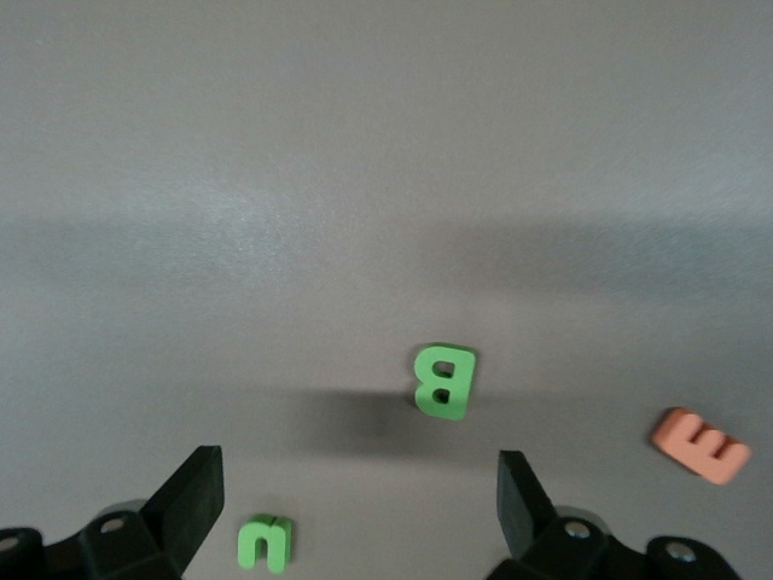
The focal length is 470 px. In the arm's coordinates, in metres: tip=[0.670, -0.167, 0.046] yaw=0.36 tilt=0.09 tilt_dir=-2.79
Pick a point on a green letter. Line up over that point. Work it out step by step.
Green letter: pixel (443, 387)
Where the gripper would land: (377, 420)
Gap right in the picture: about 0.030 m
Gap up in the picture: about 0.018 m
Picture right, in the arm's axes = (cos(yaw), sin(yaw)) = (cos(0.36), sin(0.36)) = (0.936, 0.352)
Picture up, in the arm's axes = (-sin(yaw), cos(yaw)) = (-0.352, 0.936)
Move = gap right * picture right + gap up * picture up = 0.030 * (0.936, 0.352) + 0.018 * (-0.352, 0.936) = (0.022, 0.027) m
New position = tip + move = (0.670, -0.167) + (0.022, 0.027) = (0.692, -0.140) m
Length of the move = sqrt(0.022^2 + 0.027^2) = 0.035 m
Lined up before the move (within 0.02 m)? 0.035 >= 0.02, so no
